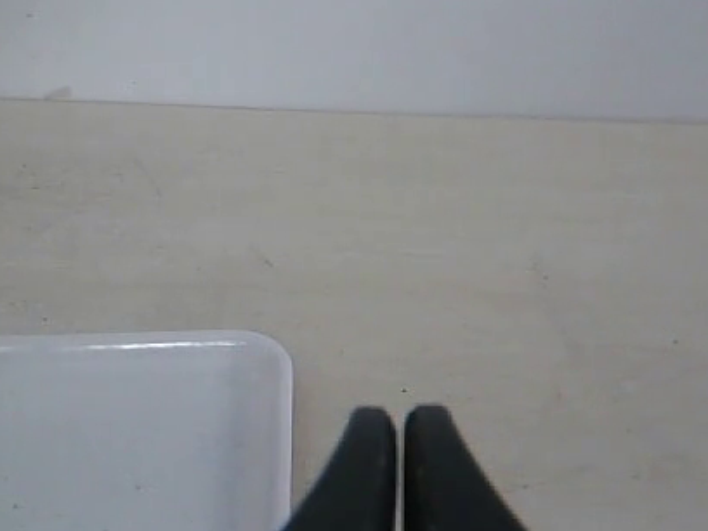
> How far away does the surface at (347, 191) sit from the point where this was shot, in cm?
roughly 55.4 cm
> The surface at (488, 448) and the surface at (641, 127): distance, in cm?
roughly 37.1 cm
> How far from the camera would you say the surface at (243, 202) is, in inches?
roughly 21.2 in
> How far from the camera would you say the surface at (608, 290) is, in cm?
roughly 46.3 cm
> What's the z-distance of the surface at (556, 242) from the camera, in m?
roughly 0.505 m
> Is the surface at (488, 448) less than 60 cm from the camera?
yes
